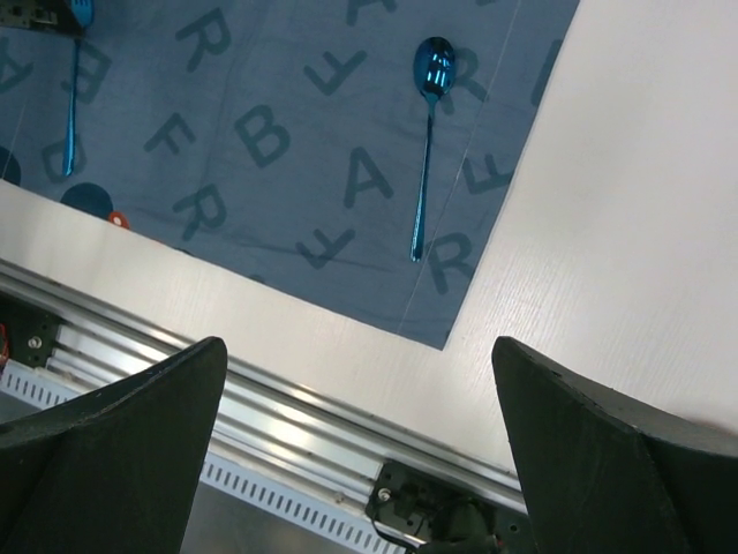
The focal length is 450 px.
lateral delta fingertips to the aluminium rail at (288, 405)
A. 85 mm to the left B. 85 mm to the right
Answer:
A. 85 mm to the left
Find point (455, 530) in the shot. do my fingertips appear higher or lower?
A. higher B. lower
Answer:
A. higher
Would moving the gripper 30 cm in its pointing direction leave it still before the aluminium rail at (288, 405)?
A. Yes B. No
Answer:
B. No
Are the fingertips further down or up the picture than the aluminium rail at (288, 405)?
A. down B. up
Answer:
B. up
